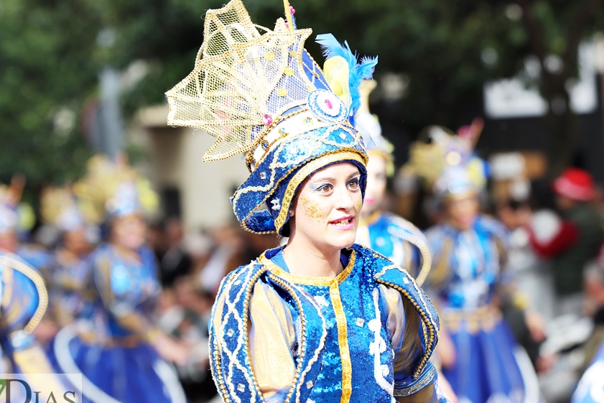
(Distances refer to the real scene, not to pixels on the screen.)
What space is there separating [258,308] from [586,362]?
8840 mm

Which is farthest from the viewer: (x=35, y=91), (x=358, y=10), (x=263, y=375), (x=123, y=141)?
(x=35, y=91)

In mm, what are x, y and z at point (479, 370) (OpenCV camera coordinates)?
(1366, 1300, 13903)

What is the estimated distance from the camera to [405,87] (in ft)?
76.2

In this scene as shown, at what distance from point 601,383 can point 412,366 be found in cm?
357

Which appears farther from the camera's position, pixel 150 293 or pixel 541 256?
pixel 541 256

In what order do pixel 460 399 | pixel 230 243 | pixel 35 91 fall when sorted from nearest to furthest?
pixel 460 399
pixel 230 243
pixel 35 91

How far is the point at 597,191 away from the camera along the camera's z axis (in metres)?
22.0

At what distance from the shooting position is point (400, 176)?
27.9m

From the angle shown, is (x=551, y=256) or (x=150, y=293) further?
(x=551, y=256)

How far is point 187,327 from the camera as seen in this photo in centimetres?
2015

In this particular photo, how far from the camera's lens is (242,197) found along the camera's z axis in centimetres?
567

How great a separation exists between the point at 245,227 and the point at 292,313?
56cm

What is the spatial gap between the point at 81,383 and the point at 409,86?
853 centimetres

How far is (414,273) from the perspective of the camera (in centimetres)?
1034

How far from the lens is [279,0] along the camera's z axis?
17833mm

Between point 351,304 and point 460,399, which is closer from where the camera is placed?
point 351,304

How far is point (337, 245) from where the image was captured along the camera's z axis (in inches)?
215

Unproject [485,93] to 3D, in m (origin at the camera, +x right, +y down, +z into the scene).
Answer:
(2.80, -1.64, 27.55)

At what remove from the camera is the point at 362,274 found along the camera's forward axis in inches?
231

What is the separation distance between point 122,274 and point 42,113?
1846cm

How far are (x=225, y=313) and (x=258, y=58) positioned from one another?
838 mm

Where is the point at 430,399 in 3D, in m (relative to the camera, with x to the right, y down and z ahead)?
(0.44, 0.67, 6.15)
